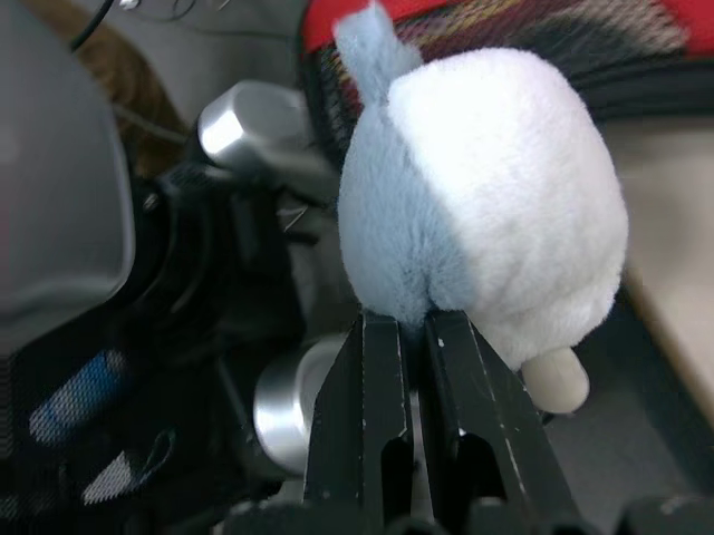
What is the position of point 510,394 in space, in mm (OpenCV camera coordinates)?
(24, 19, 67)

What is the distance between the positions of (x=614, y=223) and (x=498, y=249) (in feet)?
0.111

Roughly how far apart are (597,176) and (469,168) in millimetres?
33

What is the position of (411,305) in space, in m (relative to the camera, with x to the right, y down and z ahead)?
(0.011, 0.007, 0.080)

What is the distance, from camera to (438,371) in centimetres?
6.9

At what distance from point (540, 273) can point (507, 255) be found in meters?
0.011

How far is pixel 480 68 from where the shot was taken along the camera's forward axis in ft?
0.283

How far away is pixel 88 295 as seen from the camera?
147mm

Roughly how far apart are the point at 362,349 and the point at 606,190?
0.063 metres

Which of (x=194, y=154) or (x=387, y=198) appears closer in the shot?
(x=387, y=198)

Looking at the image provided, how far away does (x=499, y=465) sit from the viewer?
57 mm

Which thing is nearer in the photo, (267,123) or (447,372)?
(447,372)

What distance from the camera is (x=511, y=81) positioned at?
8.5 cm

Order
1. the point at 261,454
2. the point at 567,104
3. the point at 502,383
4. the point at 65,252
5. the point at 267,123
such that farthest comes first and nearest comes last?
1. the point at 267,123
2. the point at 261,454
3. the point at 65,252
4. the point at 567,104
5. the point at 502,383

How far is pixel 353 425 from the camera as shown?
0.063 m

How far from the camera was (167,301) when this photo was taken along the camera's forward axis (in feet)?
0.772

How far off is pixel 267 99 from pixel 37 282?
0.926 ft

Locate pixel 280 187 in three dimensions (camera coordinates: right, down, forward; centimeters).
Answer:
(-6.1, -7.0, 38.2)

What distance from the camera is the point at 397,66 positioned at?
9.0 centimetres

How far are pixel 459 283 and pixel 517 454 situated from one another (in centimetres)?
3.0

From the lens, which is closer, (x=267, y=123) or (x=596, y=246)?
(x=596, y=246)

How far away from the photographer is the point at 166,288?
0.229m

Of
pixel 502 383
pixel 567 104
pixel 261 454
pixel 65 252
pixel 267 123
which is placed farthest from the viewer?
pixel 267 123
